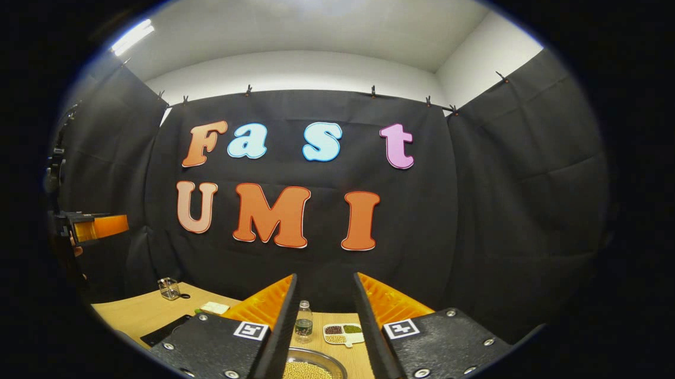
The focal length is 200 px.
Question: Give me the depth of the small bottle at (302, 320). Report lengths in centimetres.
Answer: 43 cm

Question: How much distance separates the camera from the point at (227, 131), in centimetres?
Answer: 84 cm

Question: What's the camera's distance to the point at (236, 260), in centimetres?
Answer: 75 cm

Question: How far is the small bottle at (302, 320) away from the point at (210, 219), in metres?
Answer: 0.66 m

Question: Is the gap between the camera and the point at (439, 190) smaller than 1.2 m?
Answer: yes

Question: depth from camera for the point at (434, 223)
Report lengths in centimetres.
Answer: 85 cm

